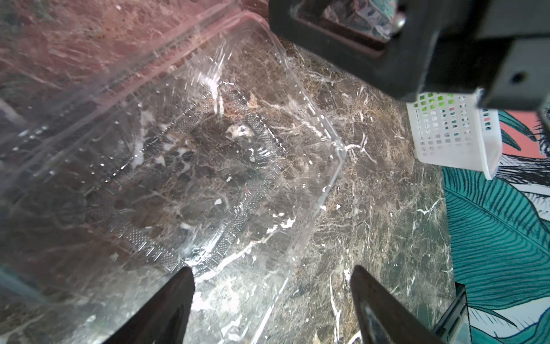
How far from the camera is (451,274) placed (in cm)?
48.4

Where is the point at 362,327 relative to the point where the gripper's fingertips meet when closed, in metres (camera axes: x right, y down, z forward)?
(0.041, 0.016, -0.011)

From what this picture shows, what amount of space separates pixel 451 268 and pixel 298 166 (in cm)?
55.8

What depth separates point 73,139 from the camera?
0.112 metres

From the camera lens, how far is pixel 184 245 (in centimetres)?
14.1

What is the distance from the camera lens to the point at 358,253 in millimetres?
265

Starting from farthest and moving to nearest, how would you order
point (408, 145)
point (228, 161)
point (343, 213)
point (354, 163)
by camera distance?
point (408, 145), point (354, 163), point (343, 213), point (228, 161)

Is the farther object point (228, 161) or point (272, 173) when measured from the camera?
point (272, 173)

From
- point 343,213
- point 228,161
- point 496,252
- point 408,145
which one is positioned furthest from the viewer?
point 496,252

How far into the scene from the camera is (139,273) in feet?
0.408

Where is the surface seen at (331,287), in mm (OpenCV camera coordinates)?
(72, 133, 227)

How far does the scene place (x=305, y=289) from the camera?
0.671 ft

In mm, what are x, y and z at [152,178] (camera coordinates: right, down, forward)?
(-81, 7, 133)

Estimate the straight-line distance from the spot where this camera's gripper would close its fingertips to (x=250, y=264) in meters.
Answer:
0.083

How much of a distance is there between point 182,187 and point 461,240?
0.741 m

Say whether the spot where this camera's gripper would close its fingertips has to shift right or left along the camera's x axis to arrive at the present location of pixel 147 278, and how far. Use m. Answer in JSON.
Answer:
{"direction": "left", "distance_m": 0.081}

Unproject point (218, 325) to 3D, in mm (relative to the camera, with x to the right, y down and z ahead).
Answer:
(-40, 116, 150)

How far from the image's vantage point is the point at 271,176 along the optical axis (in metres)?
0.191

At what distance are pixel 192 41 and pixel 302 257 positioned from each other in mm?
216

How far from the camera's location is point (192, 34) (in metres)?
0.158

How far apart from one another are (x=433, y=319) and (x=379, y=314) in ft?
1.639

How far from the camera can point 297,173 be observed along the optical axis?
0.212m

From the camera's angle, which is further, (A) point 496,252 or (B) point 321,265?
(A) point 496,252

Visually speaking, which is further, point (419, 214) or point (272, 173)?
point (419, 214)

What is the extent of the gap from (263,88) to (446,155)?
37.5 centimetres

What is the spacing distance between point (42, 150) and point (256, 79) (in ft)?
0.518

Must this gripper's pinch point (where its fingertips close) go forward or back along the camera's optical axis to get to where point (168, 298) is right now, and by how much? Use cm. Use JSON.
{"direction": "back", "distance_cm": 2.2}
